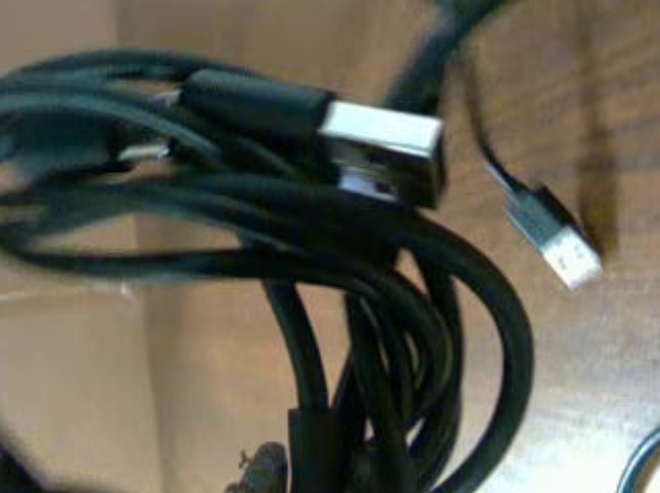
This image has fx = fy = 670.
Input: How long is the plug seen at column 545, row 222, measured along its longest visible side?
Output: roughly 3.5 centimetres
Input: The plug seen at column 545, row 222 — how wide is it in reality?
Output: roughly 1.4 centimetres
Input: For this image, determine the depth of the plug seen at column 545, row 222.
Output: roughly 19.7 centimetres
